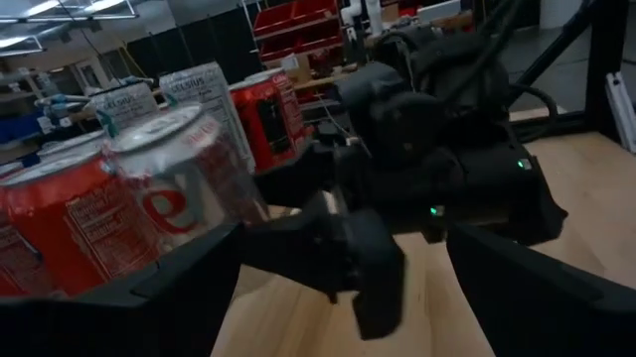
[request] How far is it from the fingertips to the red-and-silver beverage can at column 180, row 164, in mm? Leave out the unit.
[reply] 102
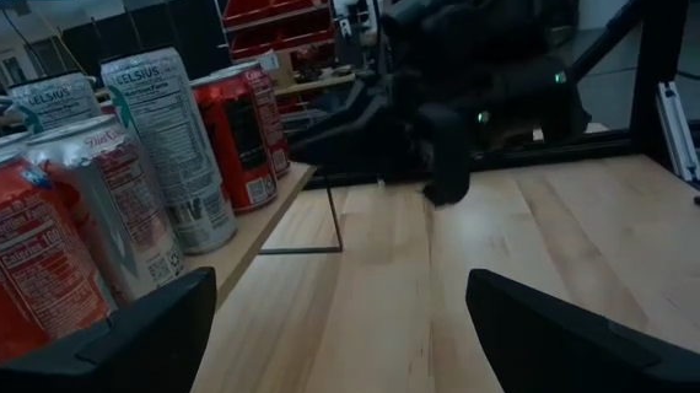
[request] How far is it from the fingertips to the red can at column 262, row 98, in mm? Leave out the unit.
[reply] 321
